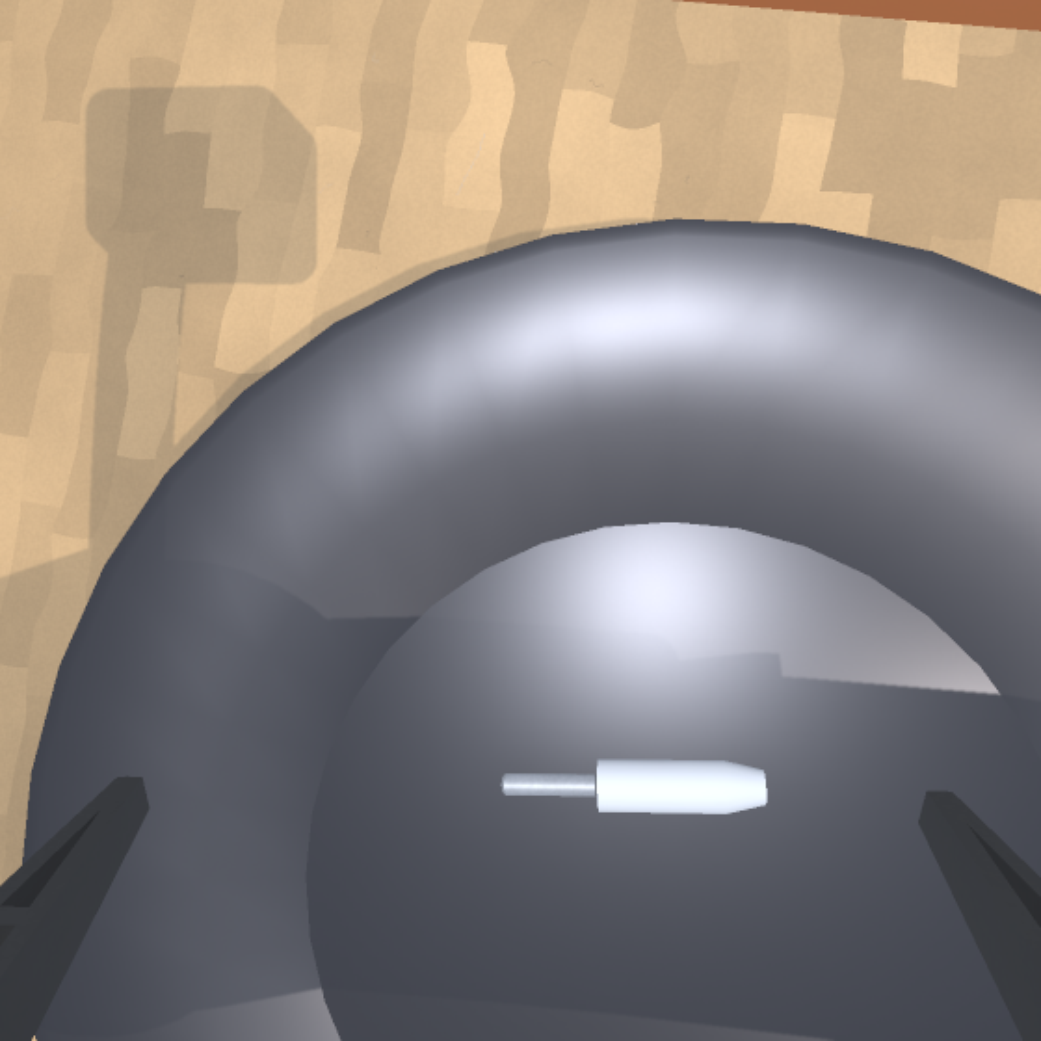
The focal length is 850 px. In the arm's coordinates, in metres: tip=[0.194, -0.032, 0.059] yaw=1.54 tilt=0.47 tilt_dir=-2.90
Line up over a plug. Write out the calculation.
Plug: at (653, 785)
Where the gripper would land: (563, 727)
Error right in the image ≈ 0.017 m
Error up in the image ≈ -0.007 m
Image right, in the arm's axes = (cos(yaw), sin(yaw)) = (cos(1.54), sin(1.54)) = (0.031, 1.000)
Image up, in the arm's axes = (-sin(yaw), cos(yaw)) = (-1.000, 0.031)
Move = error right × image right + error up × image up = 0.017 × (0.031, 1.000) + (-0.007) × (-1.000, 0.031) = (0.008, 0.017) m
Target = tip + move = (0.194, -0.032) + (0.008, 0.017) = (0.202, -0.015) m
Distance to move = √(0.008² + 0.017²) = 0.019 m
Lined up to begin with (within 0.02 m)? 0.019 < 0.02, so yes
